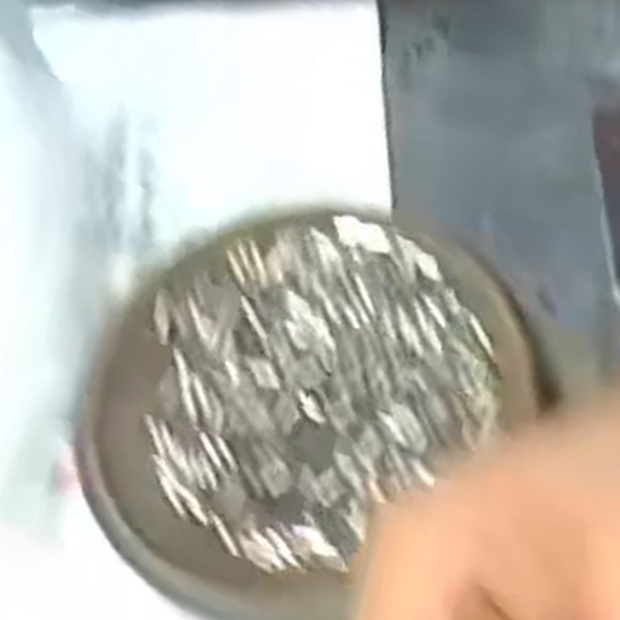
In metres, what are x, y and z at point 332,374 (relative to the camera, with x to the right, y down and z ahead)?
(0.006, 0.017, 0.361)

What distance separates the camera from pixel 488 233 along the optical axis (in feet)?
1.263

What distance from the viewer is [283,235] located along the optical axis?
1.221 feet

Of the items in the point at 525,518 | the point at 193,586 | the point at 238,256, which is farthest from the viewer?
the point at 238,256

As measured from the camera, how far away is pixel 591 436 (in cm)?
21.2

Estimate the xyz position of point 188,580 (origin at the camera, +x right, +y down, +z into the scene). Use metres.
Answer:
(-0.029, 0.065, 0.332)

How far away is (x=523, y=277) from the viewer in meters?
0.380

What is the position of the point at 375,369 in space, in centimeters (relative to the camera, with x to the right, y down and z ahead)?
(1.7, 1.5, 35.9)

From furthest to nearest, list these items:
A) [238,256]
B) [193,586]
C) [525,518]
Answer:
[238,256], [193,586], [525,518]

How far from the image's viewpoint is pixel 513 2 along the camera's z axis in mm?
417

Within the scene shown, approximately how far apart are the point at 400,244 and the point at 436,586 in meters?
0.169

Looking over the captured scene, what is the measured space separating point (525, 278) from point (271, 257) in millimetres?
71

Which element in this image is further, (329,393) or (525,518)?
(329,393)

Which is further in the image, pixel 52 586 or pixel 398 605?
pixel 52 586

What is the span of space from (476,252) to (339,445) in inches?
2.54

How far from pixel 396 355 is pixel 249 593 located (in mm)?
73

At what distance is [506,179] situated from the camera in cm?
39.1

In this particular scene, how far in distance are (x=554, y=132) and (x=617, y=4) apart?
51 mm

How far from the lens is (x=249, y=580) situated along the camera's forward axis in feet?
1.094

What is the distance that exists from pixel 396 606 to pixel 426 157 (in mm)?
205

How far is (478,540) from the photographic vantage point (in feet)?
0.677

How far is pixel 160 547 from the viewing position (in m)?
0.335
